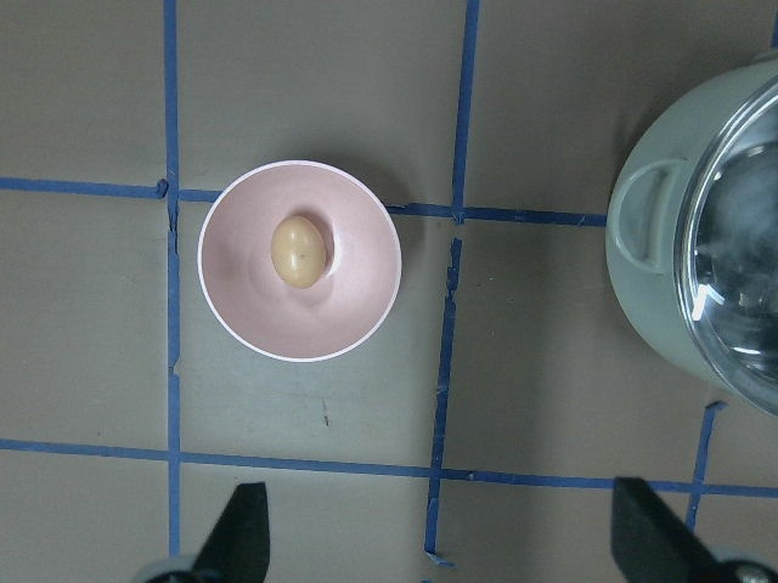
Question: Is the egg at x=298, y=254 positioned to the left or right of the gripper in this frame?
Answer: Left.

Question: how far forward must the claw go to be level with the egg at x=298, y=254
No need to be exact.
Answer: Around 287 mm.

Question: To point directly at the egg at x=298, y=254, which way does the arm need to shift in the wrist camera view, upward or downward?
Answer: Up.

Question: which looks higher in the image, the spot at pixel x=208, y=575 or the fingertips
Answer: The fingertips.

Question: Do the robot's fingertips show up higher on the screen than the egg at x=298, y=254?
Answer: No.

